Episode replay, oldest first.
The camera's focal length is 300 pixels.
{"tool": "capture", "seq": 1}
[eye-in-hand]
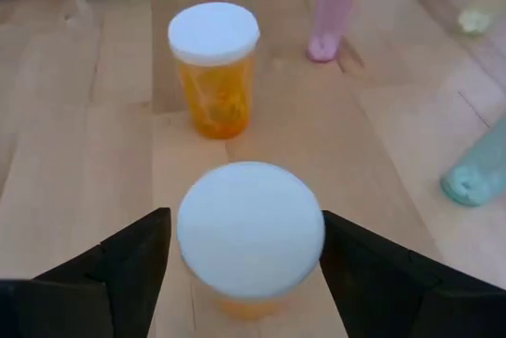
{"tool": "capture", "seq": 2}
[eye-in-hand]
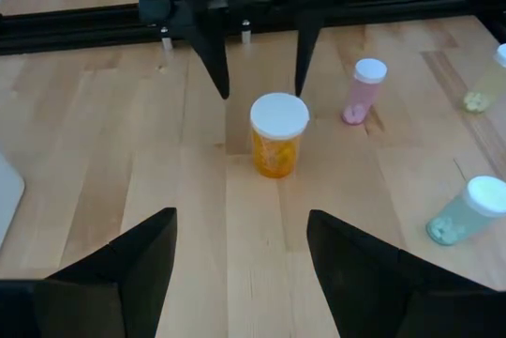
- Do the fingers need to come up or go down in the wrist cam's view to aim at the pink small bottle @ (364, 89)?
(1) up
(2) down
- (1)
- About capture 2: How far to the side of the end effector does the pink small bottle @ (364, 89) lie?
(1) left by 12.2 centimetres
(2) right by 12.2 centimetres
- (2)
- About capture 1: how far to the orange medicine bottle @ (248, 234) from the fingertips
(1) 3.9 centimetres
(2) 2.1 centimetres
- (2)
